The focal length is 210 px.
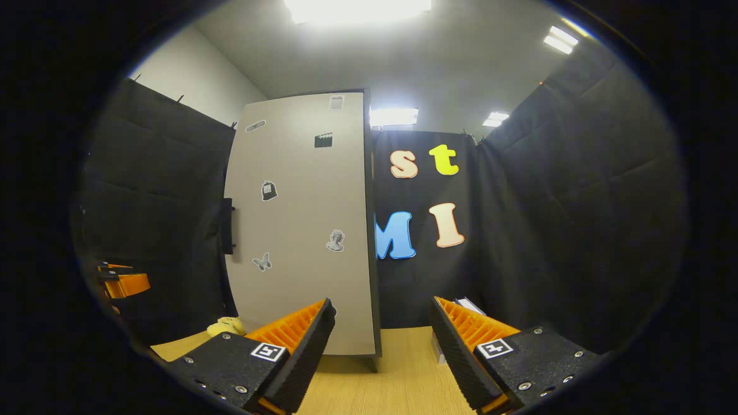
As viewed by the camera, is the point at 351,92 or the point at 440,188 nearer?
the point at 351,92

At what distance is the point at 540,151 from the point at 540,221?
36.6 centimetres

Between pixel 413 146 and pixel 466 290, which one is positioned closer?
pixel 466 290

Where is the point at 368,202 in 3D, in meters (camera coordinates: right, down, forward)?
(-0.002, -0.011, 0.422)

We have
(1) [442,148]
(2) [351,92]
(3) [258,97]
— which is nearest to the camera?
(2) [351,92]

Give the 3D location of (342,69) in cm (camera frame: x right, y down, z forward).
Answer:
(-35.3, -192.2, 190.1)

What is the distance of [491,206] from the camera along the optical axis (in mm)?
1031

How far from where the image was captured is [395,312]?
93.2cm

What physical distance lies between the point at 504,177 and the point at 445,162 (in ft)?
1.459

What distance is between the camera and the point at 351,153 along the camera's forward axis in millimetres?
429

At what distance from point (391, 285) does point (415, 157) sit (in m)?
0.954

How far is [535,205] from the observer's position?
0.696 meters

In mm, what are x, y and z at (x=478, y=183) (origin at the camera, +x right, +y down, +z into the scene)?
(721, -186, 1181)

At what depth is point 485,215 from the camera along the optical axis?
1.051m

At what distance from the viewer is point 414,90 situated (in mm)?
2268

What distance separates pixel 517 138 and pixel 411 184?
2.409ft

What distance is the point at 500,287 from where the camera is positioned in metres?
0.817

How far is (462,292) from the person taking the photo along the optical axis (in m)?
0.938

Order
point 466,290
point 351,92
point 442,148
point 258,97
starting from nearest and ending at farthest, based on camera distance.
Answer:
point 351,92 → point 466,290 → point 442,148 → point 258,97

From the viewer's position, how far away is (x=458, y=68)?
5.486 feet

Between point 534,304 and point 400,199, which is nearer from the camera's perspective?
point 534,304

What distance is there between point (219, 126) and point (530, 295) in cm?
215.0

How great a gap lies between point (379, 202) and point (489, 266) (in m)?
0.769
